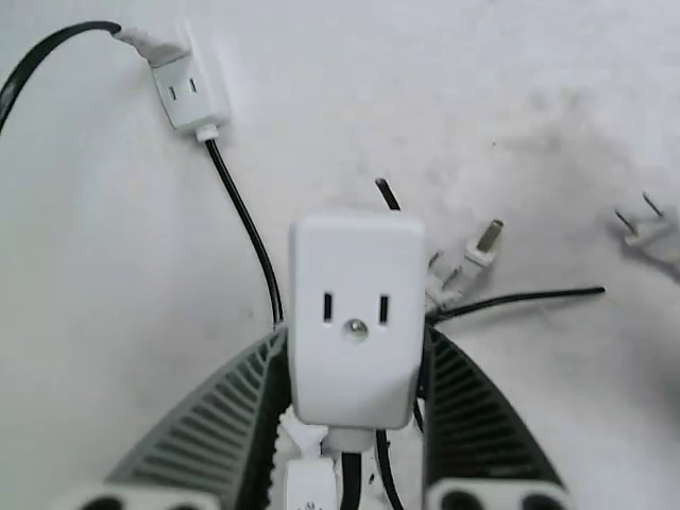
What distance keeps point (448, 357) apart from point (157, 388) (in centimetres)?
21.5

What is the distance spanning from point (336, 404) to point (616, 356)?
0.185m

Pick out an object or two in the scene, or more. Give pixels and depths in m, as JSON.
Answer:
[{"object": "table", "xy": [97, 267], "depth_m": 0.264}, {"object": "white socket", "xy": [356, 288], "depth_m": 0.107}]

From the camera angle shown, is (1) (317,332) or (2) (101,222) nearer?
(1) (317,332)

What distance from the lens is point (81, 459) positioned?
0.987ft

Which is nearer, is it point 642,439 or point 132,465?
point 132,465

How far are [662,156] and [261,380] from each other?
0.206 meters

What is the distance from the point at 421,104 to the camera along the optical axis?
0.220 meters

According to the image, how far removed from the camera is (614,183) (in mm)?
218

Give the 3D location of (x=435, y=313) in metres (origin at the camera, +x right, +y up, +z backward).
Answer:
(0.053, -0.033, -0.244)

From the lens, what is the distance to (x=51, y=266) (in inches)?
10.56

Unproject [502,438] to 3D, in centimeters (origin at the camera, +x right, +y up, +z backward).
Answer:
(3.1, -3.4, -8.8)

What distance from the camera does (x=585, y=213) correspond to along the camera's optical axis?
0.222m

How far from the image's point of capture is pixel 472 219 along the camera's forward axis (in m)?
0.230

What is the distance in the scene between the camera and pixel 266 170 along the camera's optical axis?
23.7cm

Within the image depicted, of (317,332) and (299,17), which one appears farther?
(299,17)

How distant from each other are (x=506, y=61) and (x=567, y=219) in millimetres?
77

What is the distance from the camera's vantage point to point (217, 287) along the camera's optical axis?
0.844ft
